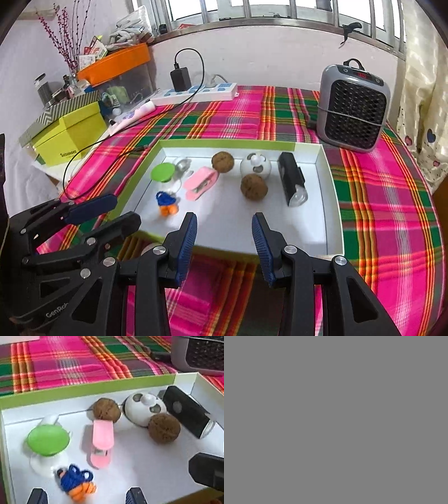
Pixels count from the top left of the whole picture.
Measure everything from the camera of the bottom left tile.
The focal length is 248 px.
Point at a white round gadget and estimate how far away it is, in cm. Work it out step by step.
Pixel: (144, 408)
Edges: (127, 419), (157, 396)
Apparent size = √((157 - 127)² + (419 - 396)²) = 38 px
True size ≈ 3.9 cm
Distance = focal length × true size / apparent size = 248 × 3.9 / 38 = 25.5 cm
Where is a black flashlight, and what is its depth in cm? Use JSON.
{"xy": [187, 411], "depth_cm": 24.7}
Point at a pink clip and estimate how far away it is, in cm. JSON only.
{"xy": [102, 442], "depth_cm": 20.1}
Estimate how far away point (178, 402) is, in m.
0.255
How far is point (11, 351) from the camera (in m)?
0.369
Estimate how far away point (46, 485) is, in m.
0.194
